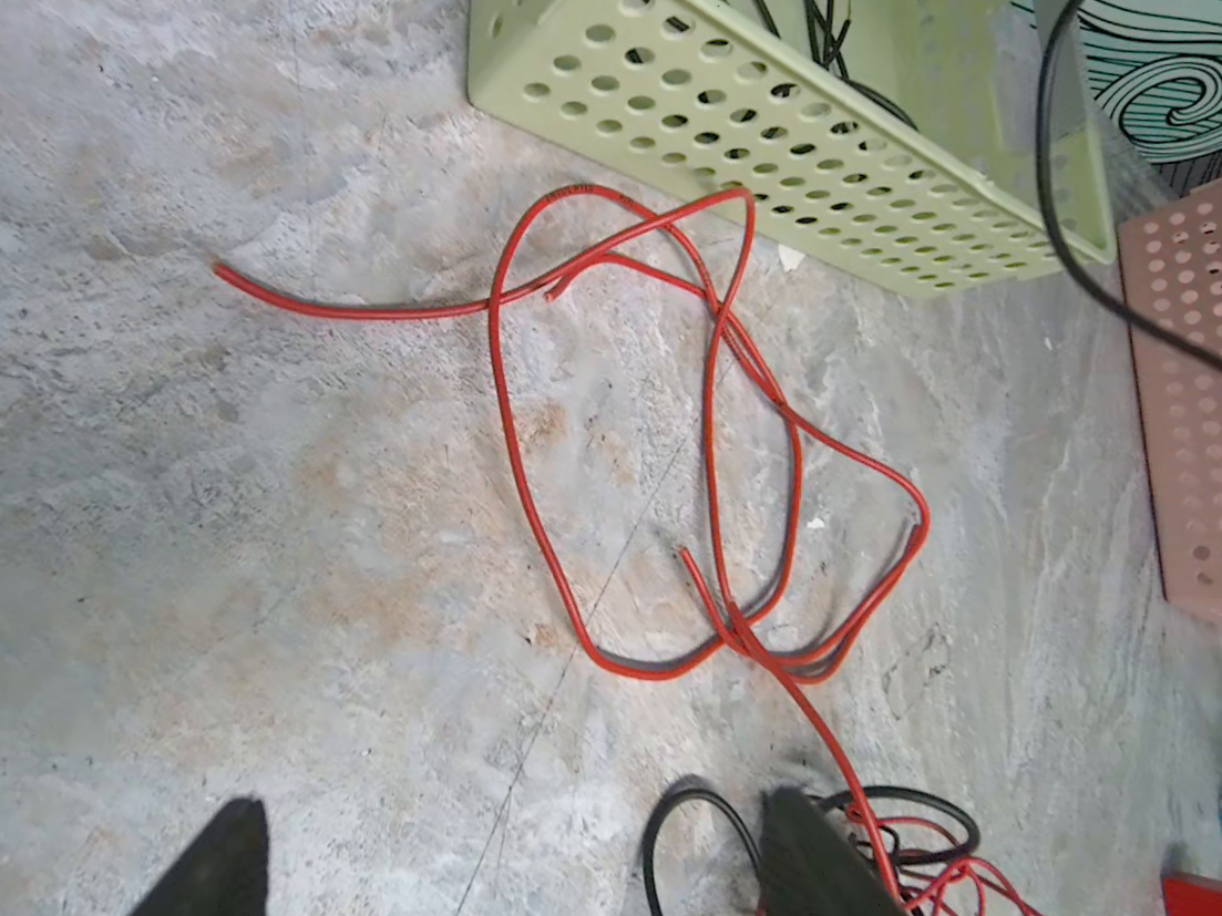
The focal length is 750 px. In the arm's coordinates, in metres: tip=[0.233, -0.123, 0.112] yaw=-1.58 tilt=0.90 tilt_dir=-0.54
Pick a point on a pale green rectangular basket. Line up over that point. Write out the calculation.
Pale green rectangular basket: pixel (634, 64)
Spot straight below the gripper: (278, 724)
Error right in the image ~ 0.075 m
Error up in the image ~ 0.170 m
Image right, in the arm's axes = (cos(yaw), sin(yaw)) = (cos(-1.58), sin(-1.58)) = (-0.009, -1.000)
Image up, in the arm's axes = (-sin(yaw), cos(yaw)) = (1.000, -0.009)
Move = error right * image right + error up * image up = 0.075 * (-0.009, -1.000) + 0.170 * (1.000, -0.009) = (0.169, -0.077) m
New position = tip + move = (0.233, -0.123) + (0.169, -0.077) = (0.402, -0.200) m
Length of the move = sqrt(0.169**2 + (-0.077)**2) = 0.186 m
Lined up already (within 0.02 m)? 0.186 >= 0.02, so no
